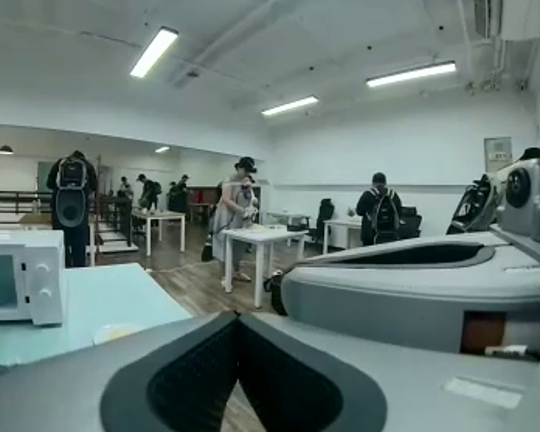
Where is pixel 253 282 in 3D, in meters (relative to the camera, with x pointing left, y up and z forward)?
(0.207, -0.884, 3.082)

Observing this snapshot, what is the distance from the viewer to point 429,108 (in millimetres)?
3747

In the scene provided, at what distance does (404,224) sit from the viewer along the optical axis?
381.5cm

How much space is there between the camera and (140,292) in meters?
0.85

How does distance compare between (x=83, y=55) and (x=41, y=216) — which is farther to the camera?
(x=83, y=55)

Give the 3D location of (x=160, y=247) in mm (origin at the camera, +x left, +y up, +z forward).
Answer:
(2170, -665, 4361)

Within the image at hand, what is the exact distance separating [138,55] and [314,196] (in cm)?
462.8

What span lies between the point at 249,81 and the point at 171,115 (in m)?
1.70

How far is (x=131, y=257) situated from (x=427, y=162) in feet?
18.17

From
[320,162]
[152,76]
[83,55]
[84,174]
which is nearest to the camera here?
[84,174]

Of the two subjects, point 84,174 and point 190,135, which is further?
point 190,135

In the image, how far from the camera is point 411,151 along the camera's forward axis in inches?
160.19

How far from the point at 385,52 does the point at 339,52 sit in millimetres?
696

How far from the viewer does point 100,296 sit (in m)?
0.76

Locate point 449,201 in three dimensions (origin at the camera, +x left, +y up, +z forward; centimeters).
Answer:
(-320.7, 21.5, 374.3)

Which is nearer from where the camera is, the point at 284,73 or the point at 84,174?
the point at 84,174

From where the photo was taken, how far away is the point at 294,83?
407.8 cm

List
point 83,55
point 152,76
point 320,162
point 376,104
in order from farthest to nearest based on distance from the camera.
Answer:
point 320,162, point 376,104, point 152,76, point 83,55

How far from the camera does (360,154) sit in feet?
15.42

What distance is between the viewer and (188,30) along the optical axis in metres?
2.63

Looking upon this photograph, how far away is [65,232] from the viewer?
210.4 centimetres

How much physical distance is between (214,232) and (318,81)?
10.934ft

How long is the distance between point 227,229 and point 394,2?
334.0cm
